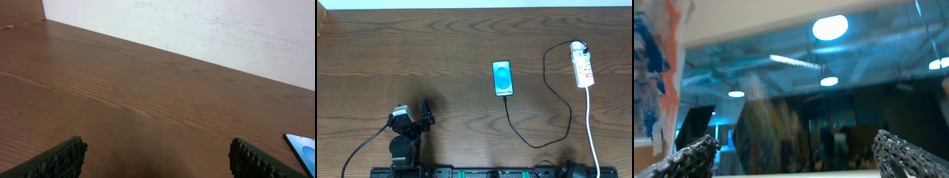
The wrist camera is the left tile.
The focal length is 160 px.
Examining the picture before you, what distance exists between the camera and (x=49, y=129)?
252mm

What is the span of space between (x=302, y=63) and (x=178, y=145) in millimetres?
555

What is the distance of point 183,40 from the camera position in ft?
1.858

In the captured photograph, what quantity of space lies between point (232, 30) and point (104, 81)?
433 millimetres

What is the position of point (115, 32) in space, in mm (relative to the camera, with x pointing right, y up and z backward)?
(-165, 211, -594)

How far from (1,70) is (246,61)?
688 millimetres

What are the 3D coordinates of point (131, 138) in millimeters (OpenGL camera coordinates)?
(-46, -83, -272)

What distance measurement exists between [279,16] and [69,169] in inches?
24.70

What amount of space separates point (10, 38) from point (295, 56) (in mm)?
877

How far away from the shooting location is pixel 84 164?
22.2 centimetres

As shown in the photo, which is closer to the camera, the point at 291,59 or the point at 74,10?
the point at 291,59

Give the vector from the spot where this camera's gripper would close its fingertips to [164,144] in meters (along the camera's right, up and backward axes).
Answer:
(0.010, -0.061, -0.180)

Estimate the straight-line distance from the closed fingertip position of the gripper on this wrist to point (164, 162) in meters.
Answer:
0.174

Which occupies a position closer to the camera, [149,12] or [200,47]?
[149,12]

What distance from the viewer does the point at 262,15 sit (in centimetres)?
48.4

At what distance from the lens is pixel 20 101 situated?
0.282 m

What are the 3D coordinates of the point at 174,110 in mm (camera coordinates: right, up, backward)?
(35, -46, -350)

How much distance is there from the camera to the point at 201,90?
436mm

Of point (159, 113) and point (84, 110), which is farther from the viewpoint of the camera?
point (159, 113)

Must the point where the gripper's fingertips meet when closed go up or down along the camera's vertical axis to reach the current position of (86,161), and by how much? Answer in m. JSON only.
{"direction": "down", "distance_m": 0.068}

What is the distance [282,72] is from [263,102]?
21.0cm

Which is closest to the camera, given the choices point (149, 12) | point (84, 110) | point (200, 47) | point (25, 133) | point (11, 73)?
point (25, 133)

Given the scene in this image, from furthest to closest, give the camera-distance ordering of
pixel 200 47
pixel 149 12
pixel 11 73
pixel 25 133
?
pixel 200 47
pixel 149 12
pixel 11 73
pixel 25 133

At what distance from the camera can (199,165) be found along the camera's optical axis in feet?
0.848

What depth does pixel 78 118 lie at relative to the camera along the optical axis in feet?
0.920

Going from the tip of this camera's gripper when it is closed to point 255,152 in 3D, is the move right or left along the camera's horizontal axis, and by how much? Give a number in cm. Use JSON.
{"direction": "right", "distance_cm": 4.6}

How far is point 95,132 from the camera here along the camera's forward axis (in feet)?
0.871
